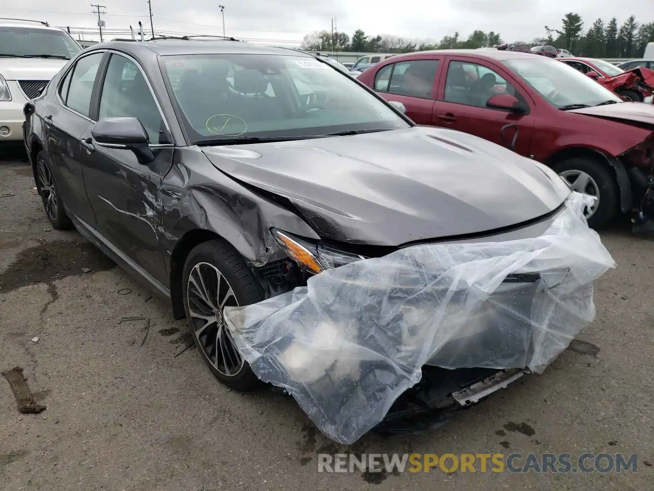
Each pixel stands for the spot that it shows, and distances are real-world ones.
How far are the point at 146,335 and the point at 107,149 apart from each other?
1.13m

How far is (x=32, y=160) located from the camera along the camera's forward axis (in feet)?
15.9

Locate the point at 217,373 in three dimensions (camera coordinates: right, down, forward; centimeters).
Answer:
(-53, 62, 254)

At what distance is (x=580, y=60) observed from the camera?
11398 millimetres

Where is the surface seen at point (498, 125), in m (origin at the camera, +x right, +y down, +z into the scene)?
(1.70, -1.20, 5.21)

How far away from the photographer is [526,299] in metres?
2.03

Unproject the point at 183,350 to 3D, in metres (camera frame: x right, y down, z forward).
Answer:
(-0.80, 0.58, 2.90)

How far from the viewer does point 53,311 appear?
11.1 feet

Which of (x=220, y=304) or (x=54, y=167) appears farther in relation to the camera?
(x=54, y=167)

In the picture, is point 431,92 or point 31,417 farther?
point 431,92

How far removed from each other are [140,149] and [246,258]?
103 centimetres

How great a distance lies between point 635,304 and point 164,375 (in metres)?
2.91

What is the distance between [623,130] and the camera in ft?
14.9

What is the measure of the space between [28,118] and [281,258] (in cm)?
391

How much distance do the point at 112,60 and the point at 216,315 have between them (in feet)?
6.46

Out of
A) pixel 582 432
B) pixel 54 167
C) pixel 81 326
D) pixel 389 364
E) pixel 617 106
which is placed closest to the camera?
pixel 389 364

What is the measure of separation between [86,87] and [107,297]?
1482 mm

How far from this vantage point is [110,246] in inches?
135

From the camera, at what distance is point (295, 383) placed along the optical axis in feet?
6.42

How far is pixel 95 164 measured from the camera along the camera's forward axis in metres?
3.26

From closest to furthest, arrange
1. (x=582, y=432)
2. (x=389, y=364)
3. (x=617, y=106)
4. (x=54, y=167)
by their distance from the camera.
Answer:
(x=389, y=364)
(x=582, y=432)
(x=54, y=167)
(x=617, y=106)

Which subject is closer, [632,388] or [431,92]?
[632,388]

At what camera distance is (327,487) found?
196 centimetres
